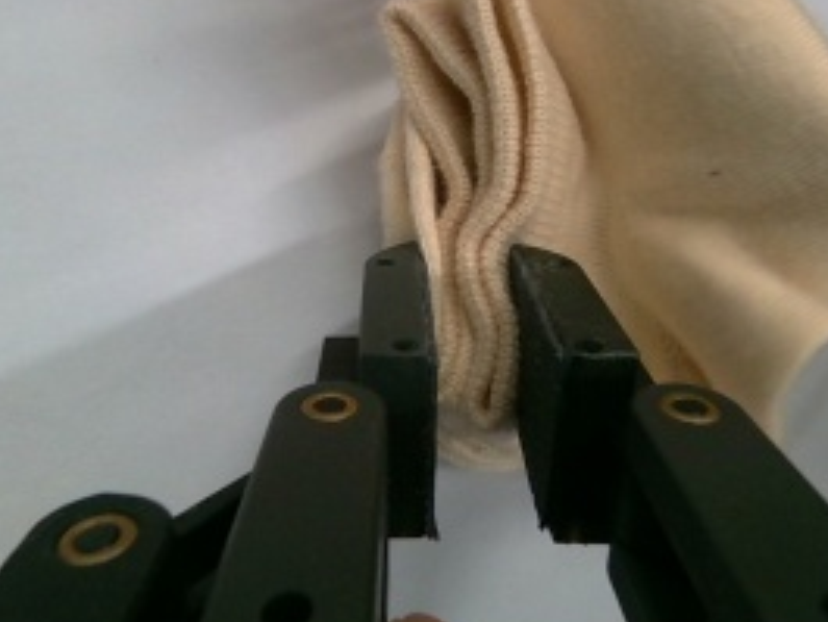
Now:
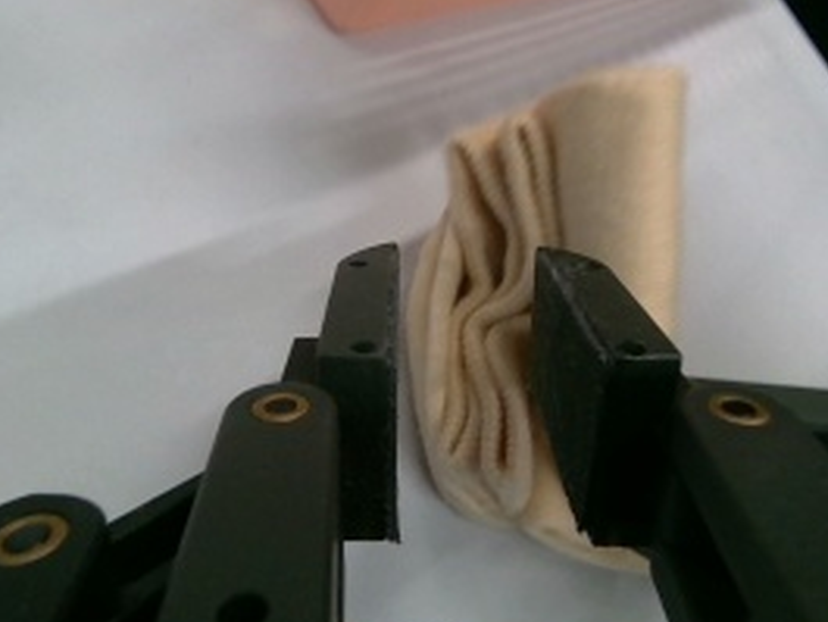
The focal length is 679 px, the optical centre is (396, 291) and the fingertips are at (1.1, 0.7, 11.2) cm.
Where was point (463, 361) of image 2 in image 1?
[455, 280]
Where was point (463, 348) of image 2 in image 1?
[455, 264]
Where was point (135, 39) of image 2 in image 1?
out of view
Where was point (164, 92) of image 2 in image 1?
[117, 8]
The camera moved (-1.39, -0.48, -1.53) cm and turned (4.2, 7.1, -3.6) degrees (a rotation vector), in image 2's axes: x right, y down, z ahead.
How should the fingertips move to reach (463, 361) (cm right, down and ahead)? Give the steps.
Match in image 1: (455, 280)
Lens distortion: small
Corrected for the turn = (455, 280) rotated by (-4.2, -7.1, 3.6) degrees = (370, 331)
Shift in x = 370 − 463 = -93 px
Pixels from centre = 370 − 396 = -26 px
Depth = (focal length × move right − pixels from centre × move ahead) ÷ shift = (679 × (-1.39) − (-26) × (-1.53)) ÷ (-93) = (-943.81 − 39.78) ÷ (-93) = -983.59 ÷ (-93) = 10.6 cm
Right of the camera = (x − centre x) × depth ÷ focal length = (463 − 396) × 10.6 ÷ 679 = 1.0 cm
Down from the camera = (y − centre y) × depth ÷ focal length = (361 − 291) × 10.6 ÷ 679 = 1.1 cm
From the fingertips = (right, down, depth) − fingertips = (1.0, 1.1, 10.6) − (1.1, 0.7, 11.2) = (-0.1, 0.4, -0.6) cm
Is that point where the fingertips would close? yes
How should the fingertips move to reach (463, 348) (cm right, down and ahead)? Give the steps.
Match in image 1: (455, 264)
Lens distortion: small
Corrected for the turn = (455, 264) rotated by (-4.2, -7.1, 3.6) degrees = (371, 315)
Shift in x = 371 − 463 = -92 px
Pixels from centre = 371 − 396 = -25 px
Depth = (focal length × move right − pixels from centre × move ahead) ÷ shift = (679 × (-1.39) − (-25) × (-1.53)) ÷ (-92) = (-943.81 − 38.25) ÷ (-92) = -982.06 ÷ (-92) = 10.7 cm
Right of the camera = (x − centre x) × depth ÷ focal length = (463 − 396) × 10.7 ÷ 679 = 1.1 cm
Down from the camera = (y − centre y) × depth ÷ focal length = (348 − 291) × 10.7 ÷ 679 = 0.9 cm
From the fingertips = (right, down, depth) − fingertips = (1.1, 0.9, 10.7) − (1.1, 0.7, 11.2) = (0.0, 0.2, -0.5) cm
Is that point where the fingertips would close? yes
